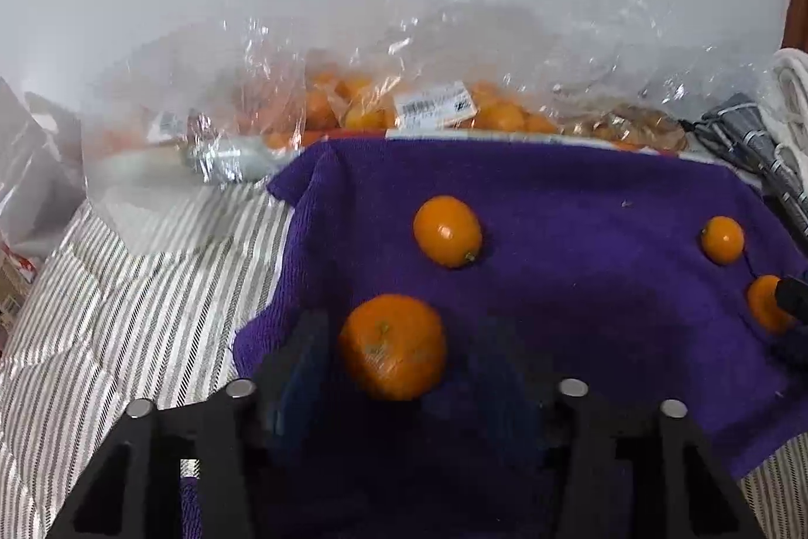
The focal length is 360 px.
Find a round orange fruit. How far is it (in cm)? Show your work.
Pixel: (393, 345)
Endpoints: (342, 347), (447, 347)
Apparent size = 447 - 342 = 105 px
True size ≈ 3.7 cm
Distance from the camera = focal length * true size / apparent size = 360 * 3.7 / 105 = 12.7 cm
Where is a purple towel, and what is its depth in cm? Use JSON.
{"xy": [588, 230], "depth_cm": 20.0}
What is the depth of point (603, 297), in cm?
16.4
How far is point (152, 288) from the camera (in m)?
0.17
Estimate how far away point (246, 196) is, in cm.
22.8
